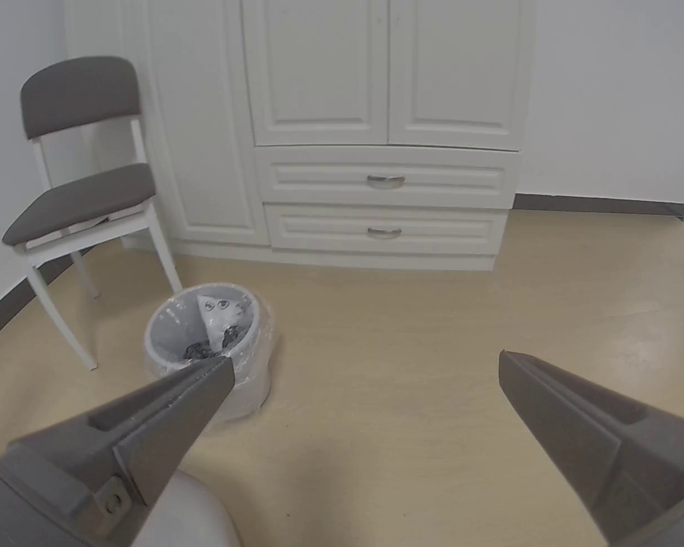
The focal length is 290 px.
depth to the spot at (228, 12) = 56.0 centimetres
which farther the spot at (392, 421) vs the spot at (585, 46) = the spot at (585, 46)
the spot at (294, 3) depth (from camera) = 53.6 centimetres
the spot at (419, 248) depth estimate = 94.9 centimetres
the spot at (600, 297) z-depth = 81.3 centimetres
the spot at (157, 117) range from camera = 77.9 centimetres
